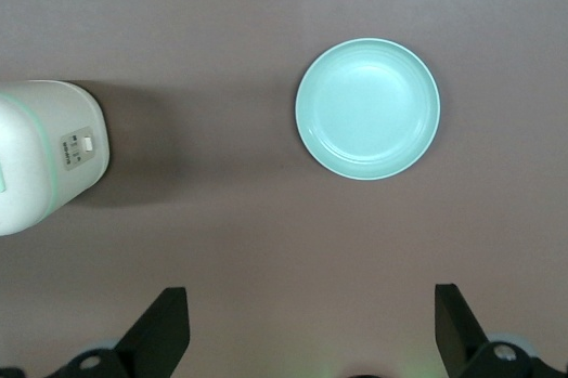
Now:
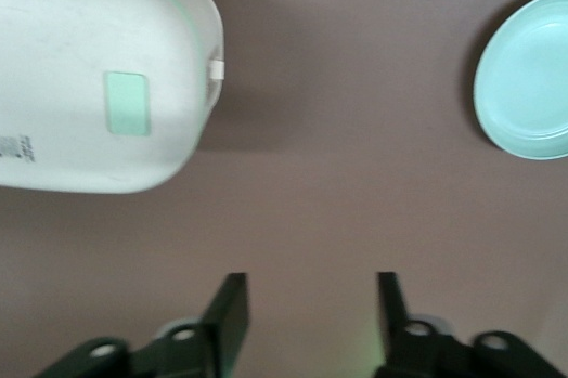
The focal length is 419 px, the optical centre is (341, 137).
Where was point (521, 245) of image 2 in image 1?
[399, 260]
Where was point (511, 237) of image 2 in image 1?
[386, 254]
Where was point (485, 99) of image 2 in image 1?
[315, 137]
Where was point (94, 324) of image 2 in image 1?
[54, 369]
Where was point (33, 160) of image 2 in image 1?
out of view
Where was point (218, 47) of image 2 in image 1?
[89, 128]
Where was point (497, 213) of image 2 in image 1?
[365, 233]
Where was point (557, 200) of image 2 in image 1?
[417, 215]
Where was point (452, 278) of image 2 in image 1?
[345, 299]
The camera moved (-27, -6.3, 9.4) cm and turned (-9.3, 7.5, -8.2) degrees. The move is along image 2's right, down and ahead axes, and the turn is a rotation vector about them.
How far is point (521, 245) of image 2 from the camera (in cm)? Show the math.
Same point in image 1: (399, 260)
Lens distortion: small
Without the rotation = (399, 260) rotated by (9.3, -7.5, 8.2) degrees = (330, 191)
Disparity in x = 330 - 521 = -191 px
Pixels from centre = 330 - 341 = -11 px
Depth = (focal length * move right - pixels from centre * move ahead) / disparity = (419 * (-27) - (-11) * 9.4) / (-191) = (-11313 - (-103.4)) / (-191) = -11209.6 / (-191) = 58.7 cm
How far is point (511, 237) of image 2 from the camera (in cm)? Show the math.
Same point in image 1: (386, 254)
Lens distortion: small
Without the rotation = (386, 254) rotated by (9.3, -7.5, 8.2) degrees = (319, 184)
Disparity in x = 319 - 511 = -192 px
Pixels from centre = 319 - 341 = -22 px
Depth = (focal length * move right - pixels from centre * move ahead) / disparity = (419 * (-27) - (-22) * 9.4) / (-192) = (-11313 - (-206.8)) / (-192) = -11106.2 / (-192) = 57.8 cm
